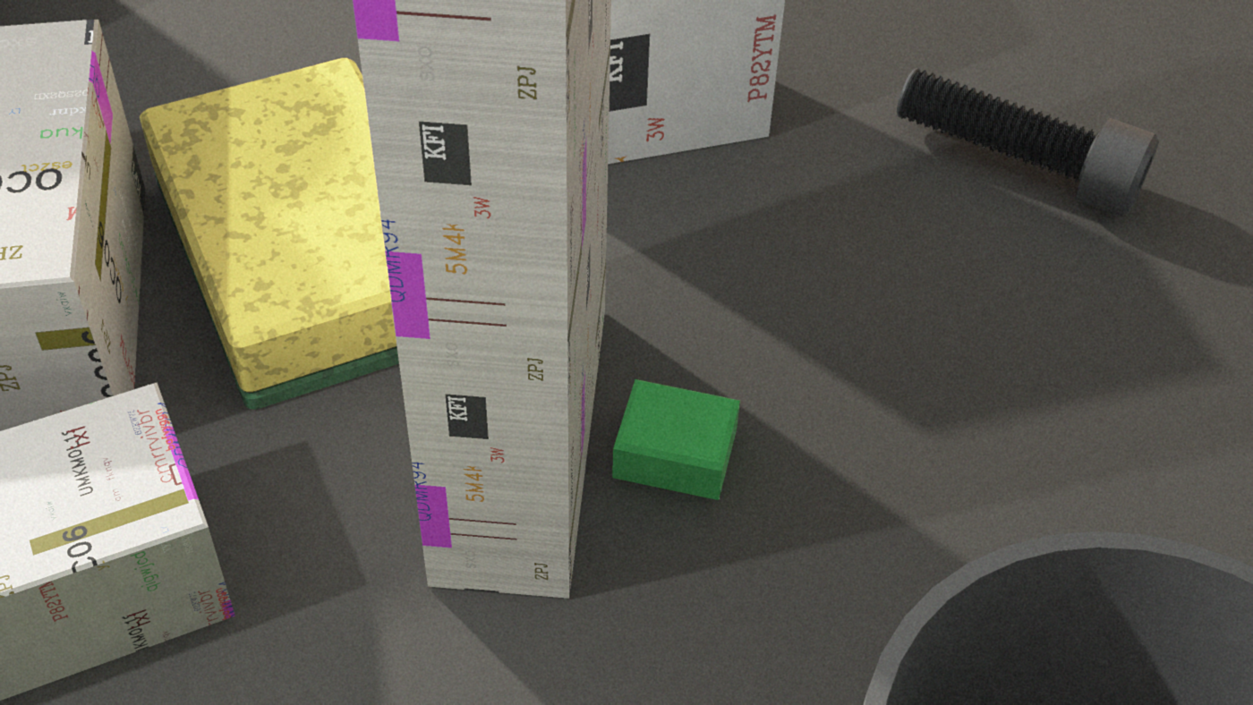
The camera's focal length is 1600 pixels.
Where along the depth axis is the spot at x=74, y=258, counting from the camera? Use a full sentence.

The distance from the camera to the spot at x=74, y=258 is 35.4 centimetres.

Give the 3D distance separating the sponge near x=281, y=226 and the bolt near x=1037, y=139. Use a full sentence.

The distance of the sponge near x=281, y=226 from the bolt near x=1037, y=139 is about 21.3 centimetres.

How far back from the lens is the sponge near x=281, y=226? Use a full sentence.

The sponge near x=281, y=226 is at a depth of 41.0 centimetres.

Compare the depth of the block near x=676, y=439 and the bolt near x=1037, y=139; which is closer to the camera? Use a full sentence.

Checking the block near x=676, y=439 against the bolt near x=1037, y=139, the one with less depth is the block.

